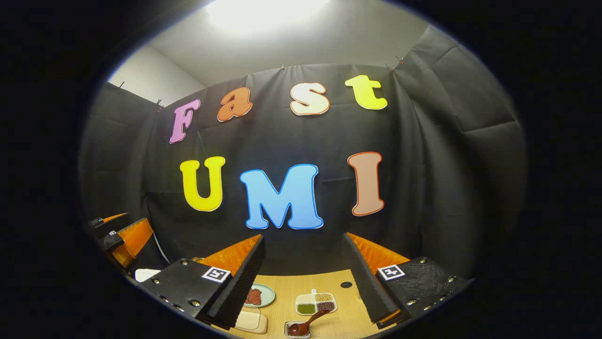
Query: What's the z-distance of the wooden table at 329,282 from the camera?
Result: Estimated at 19.5 in.
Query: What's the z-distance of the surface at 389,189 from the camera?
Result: Estimated at 22.3 in.
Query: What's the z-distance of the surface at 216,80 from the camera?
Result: Estimated at 59.5 in.
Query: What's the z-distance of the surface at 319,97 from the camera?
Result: Estimated at 25.7 in.
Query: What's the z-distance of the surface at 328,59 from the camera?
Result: Estimated at 47.2 in.
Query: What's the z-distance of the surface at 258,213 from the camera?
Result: Estimated at 23.4 in.
